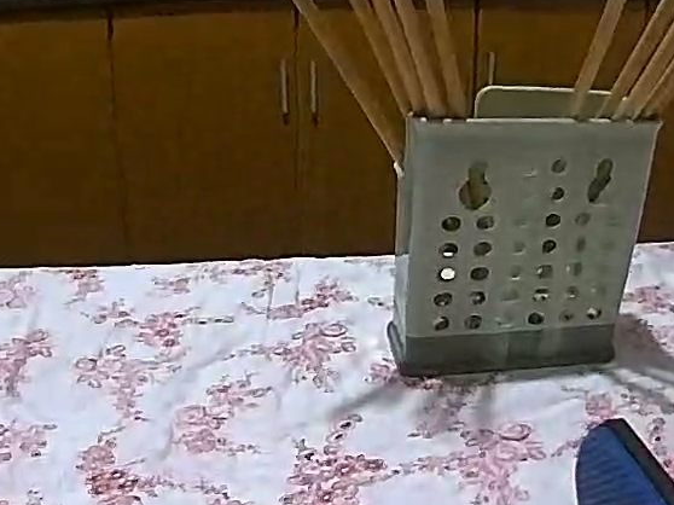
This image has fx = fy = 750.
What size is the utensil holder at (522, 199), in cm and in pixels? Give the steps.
True span ≈ 15.6 cm
Opposite edges: (516, 367), (532, 89)
Span in pixels = √((532 - 516)² + (367 - 89)²) = 278 px
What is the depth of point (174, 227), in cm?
163.1
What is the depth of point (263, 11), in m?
1.47
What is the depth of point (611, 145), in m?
0.34
